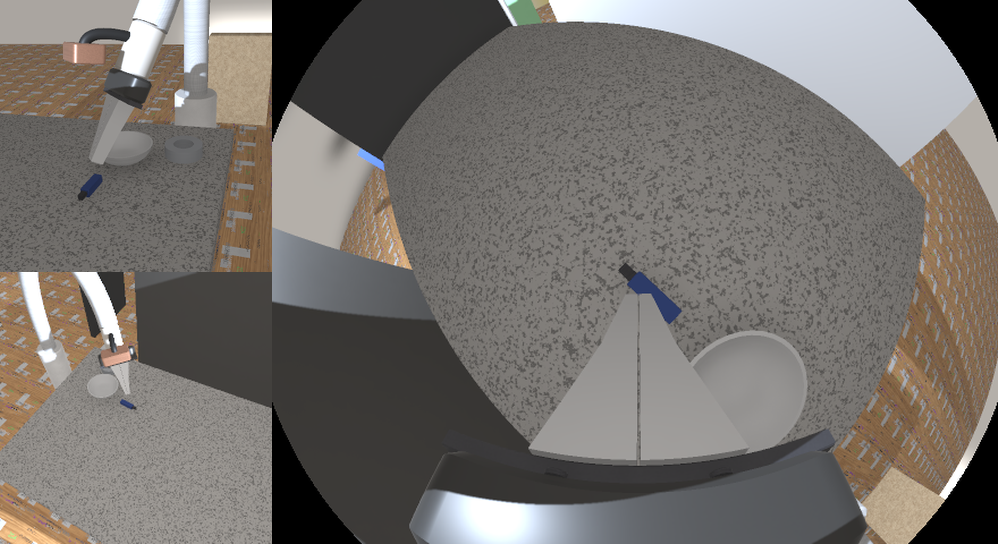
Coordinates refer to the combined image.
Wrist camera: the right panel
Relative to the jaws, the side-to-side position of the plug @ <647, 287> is 0.006 metres right.
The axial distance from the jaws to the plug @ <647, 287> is 0.035 metres.
